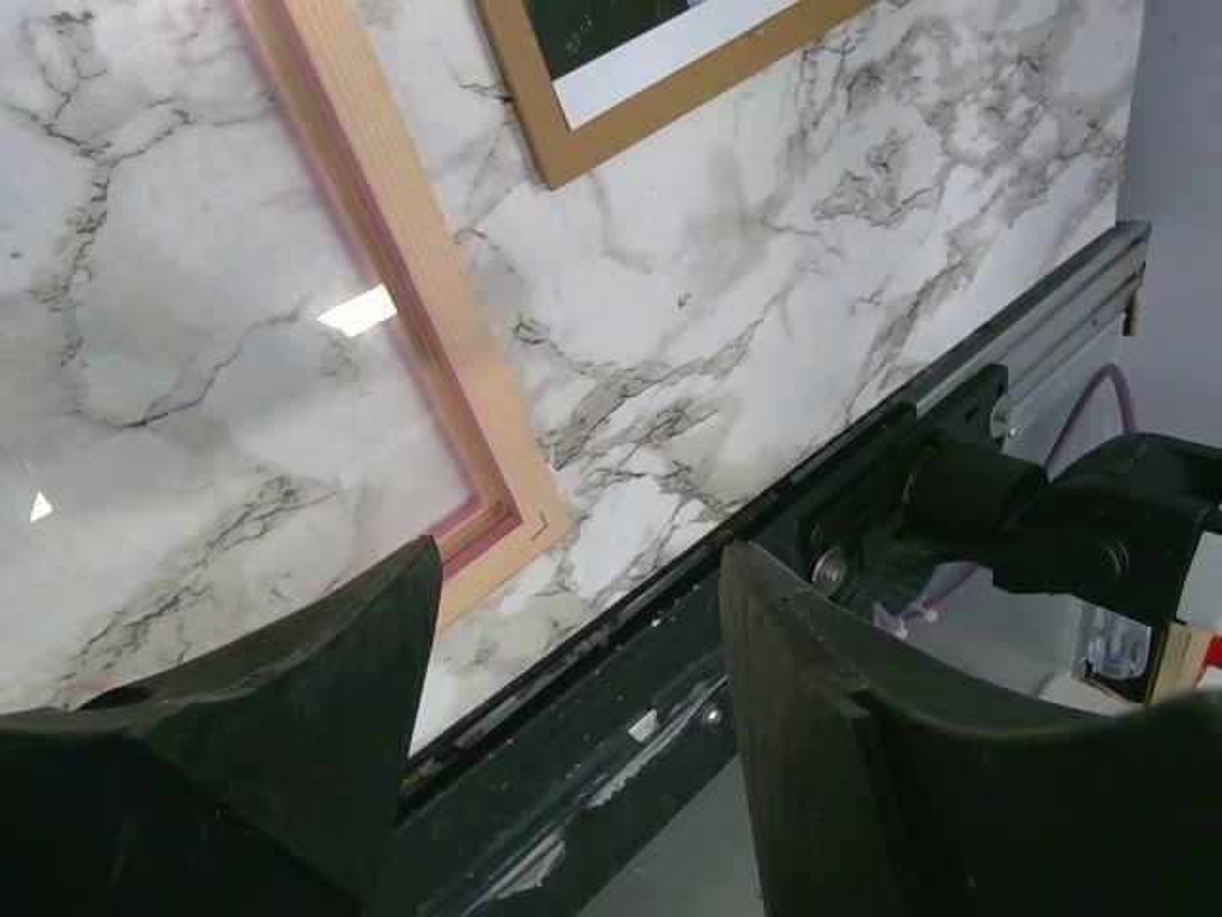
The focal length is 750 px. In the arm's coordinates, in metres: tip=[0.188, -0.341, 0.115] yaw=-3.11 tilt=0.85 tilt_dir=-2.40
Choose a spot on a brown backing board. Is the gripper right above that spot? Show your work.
Brown backing board: pixel (566, 153)
Where the gripper would land: (373, 442)
Gap right in the image ~ 0.068 m
Gap up in the image ~ 0.079 m
Image right, in the arm's axes = (cos(yaw), sin(yaw)) = (cos(-3.11), sin(-3.11)) = (-1.000, -0.032)
Image up, in the arm's axes = (-sin(yaw), cos(yaw)) = (0.032, -1.000)
Move = gap right * image right + gap up * image up = 0.068 * (-1.000, -0.032) + 0.079 * (0.032, -1.000) = (-0.065, -0.081) m
Target = tip + move = (0.188, -0.341) + (-0.065, -0.081) = (0.123, -0.422) m
Distance to move = sqrt((-0.065)**2 + (-0.081)**2) = 0.104 m
Lined up (within 0.02 m)? 0.104 >= 0.02, so no
